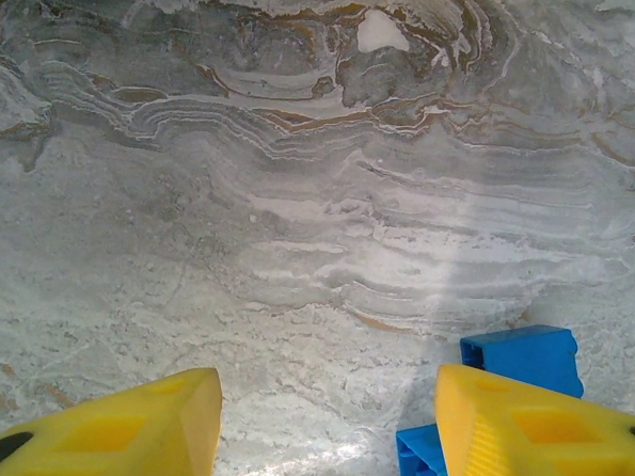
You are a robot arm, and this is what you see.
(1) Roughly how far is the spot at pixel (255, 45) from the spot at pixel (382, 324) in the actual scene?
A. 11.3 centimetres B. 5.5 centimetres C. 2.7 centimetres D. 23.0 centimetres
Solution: A
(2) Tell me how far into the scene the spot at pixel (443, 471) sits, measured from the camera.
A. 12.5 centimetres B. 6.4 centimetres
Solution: A
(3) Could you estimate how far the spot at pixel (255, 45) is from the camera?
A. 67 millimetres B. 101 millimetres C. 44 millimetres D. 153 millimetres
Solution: D
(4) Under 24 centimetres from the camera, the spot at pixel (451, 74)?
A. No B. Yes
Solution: B
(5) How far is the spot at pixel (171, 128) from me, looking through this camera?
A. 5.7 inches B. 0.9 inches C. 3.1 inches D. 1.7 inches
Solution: A
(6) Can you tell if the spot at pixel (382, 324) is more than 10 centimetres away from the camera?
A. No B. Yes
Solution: B
